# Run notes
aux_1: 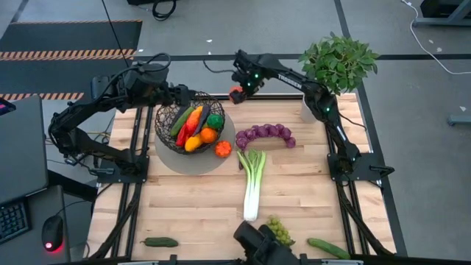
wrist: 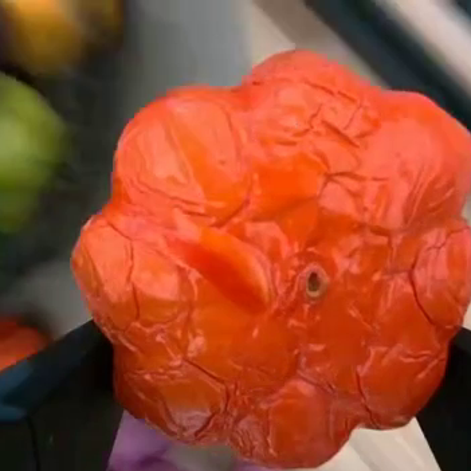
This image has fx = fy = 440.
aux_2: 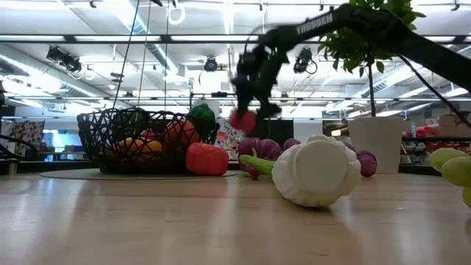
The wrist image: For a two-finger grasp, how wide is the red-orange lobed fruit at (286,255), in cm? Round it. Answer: Approximately 7 centimeters
